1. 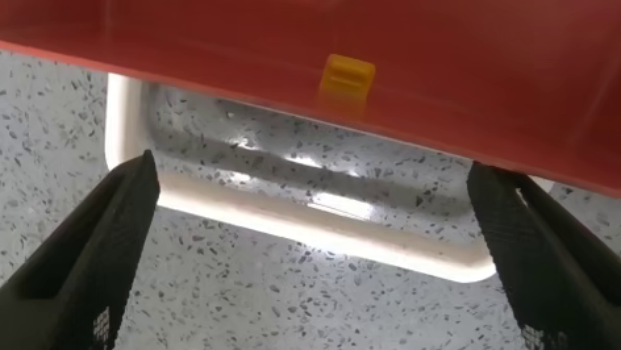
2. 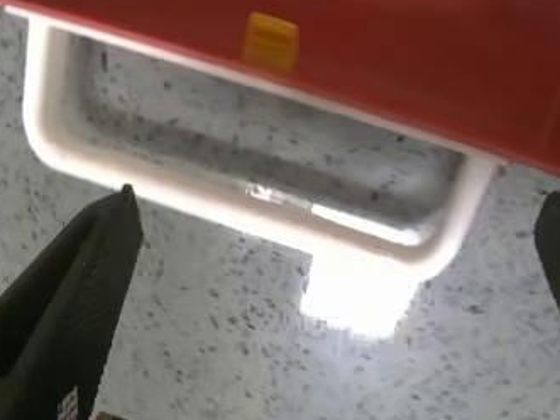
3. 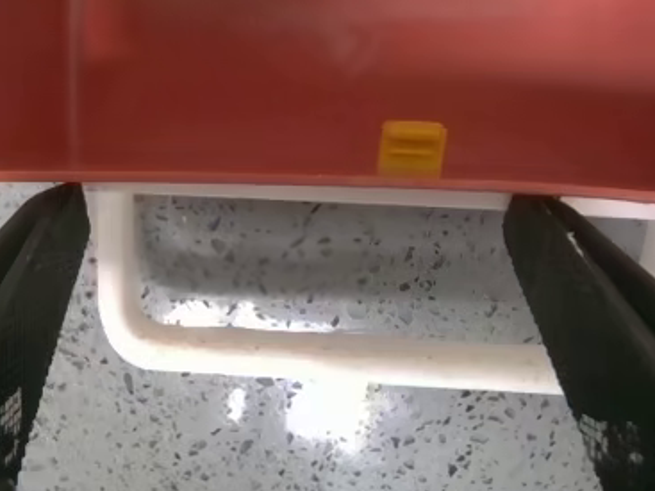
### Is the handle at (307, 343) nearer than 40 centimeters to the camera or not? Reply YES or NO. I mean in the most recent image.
YES

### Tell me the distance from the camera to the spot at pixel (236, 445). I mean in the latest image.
Looks like 19.7 centimeters.

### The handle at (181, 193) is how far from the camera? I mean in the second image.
Roughly 19.0 centimeters.

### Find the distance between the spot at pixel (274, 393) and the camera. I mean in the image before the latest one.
Maybe 23.7 centimeters.

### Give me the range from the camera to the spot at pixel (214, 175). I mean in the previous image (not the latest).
The camera is 21.5 centimeters from the spot at pixel (214, 175).

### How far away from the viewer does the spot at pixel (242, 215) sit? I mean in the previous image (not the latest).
I'd say 19.0 centimeters.

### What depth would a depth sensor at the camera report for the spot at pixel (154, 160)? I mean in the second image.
Its depth is about 21.7 centimeters.

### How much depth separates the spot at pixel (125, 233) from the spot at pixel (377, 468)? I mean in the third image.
Depth difference is 4.3 centimeters.

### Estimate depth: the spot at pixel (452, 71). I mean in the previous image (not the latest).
Roughly 18.9 centimeters from the viewpoint.

